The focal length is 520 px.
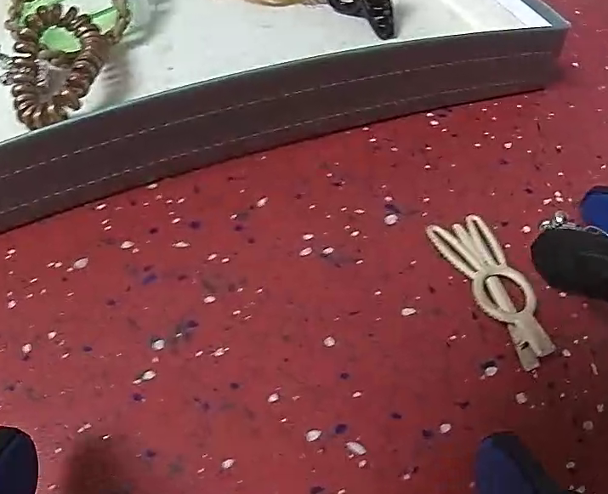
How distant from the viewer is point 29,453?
0.097 m

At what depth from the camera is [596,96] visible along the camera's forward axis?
229 mm

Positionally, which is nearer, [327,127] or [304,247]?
[304,247]

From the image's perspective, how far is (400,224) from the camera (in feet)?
0.551

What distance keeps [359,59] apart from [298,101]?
0.97 inches

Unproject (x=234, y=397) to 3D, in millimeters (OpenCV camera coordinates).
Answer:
(-18, 39, 131)

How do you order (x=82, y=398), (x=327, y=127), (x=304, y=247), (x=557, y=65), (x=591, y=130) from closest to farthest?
(x=82, y=398)
(x=304, y=247)
(x=327, y=127)
(x=591, y=130)
(x=557, y=65)

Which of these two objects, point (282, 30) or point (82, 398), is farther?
point (282, 30)

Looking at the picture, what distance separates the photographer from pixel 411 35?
231 mm

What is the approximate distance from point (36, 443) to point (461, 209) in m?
0.150

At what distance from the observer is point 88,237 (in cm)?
15.7

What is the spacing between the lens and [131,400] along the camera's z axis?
12.8 centimetres

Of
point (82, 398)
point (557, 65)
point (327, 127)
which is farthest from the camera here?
point (557, 65)

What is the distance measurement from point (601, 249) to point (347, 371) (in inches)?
3.19

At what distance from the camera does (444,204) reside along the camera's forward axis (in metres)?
0.175

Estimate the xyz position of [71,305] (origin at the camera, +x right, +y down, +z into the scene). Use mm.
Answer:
(-68, 17, 142)

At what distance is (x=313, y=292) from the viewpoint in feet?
0.494

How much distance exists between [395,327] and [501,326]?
0.033 m

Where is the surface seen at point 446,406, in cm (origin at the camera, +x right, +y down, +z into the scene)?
(3.9, 4.2, 13.3)

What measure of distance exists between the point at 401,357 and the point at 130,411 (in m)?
0.074

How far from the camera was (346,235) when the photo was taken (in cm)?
16.3

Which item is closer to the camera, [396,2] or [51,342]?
[51,342]

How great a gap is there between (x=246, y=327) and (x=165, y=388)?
0.092ft
